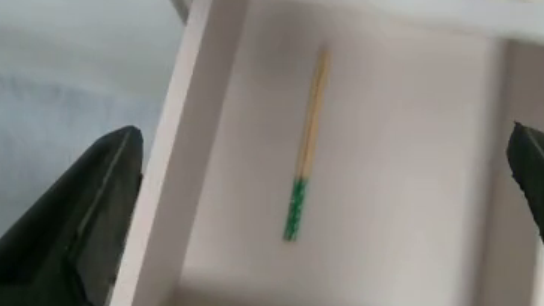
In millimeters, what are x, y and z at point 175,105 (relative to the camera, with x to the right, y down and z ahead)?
(-74, -37, 382)

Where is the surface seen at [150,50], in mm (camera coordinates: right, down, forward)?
(-131, -111, 534)

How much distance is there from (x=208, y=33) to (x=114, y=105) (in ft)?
1.99

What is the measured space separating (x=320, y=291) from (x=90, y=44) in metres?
0.37

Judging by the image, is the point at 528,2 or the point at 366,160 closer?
the point at 528,2

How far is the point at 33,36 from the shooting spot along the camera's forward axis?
1.884ft

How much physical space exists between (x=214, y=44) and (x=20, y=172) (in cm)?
70.3

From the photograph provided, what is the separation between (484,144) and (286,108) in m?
0.21

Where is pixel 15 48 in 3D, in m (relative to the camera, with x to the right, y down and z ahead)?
(-0.327, -0.134, 0.638)

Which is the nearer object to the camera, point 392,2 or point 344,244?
point 392,2

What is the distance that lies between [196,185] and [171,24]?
0.16 meters

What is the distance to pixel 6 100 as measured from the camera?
3.228 feet

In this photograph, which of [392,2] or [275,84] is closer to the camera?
[392,2]

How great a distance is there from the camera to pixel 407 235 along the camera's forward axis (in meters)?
0.51

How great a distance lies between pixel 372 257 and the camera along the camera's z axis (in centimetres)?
50.6

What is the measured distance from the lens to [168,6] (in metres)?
0.42

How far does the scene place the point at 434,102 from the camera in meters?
0.50

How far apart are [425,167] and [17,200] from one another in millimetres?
792

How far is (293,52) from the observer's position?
1.689ft

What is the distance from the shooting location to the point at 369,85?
1.665 ft

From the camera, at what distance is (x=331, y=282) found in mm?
507
